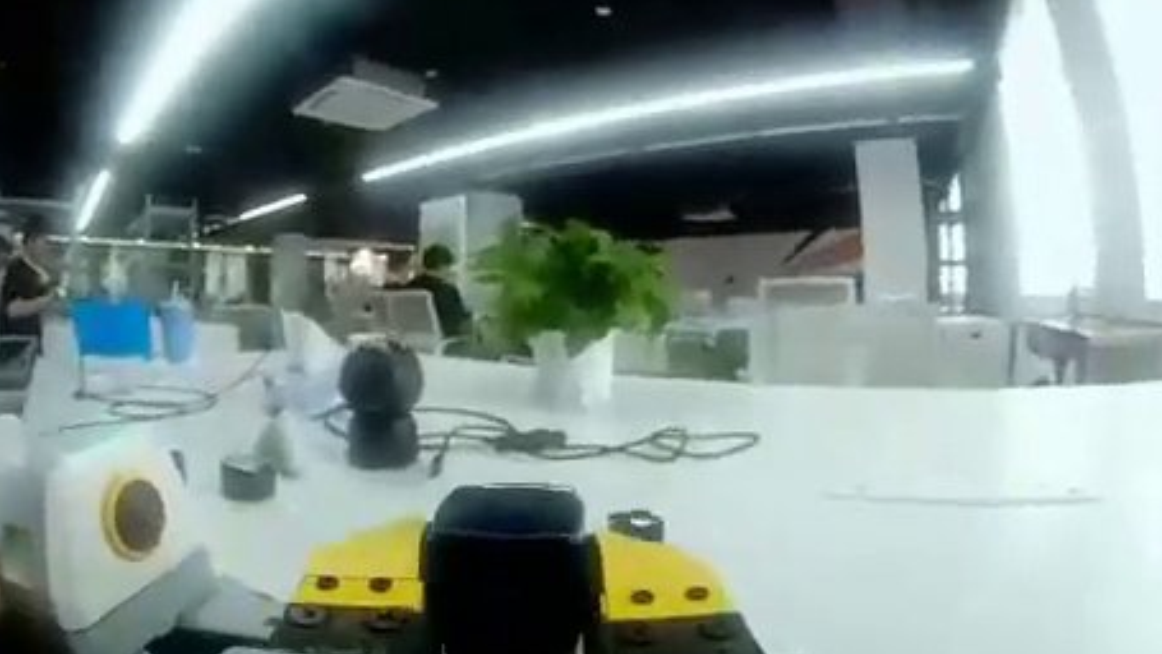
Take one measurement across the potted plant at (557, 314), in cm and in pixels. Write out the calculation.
Physical size ≈ 28.8 cm
Opposite edges: (499, 332), (666, 282)
Size in pixels = √((666 - 499)² + (332 - 282)²) = 174 px
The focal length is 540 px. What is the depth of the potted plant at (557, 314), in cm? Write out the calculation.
Depth = focal length · physical size / size in pixels = 540 · 28.8 / 174 = 89.4 cm
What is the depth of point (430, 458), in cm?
57.4
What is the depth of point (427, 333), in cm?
345.2
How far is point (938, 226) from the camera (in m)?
4.03
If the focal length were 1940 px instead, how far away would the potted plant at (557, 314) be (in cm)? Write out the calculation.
Depth = focal length · physical size / size in pixels = 1940 · 28.8 / 174 = 321.1 cm
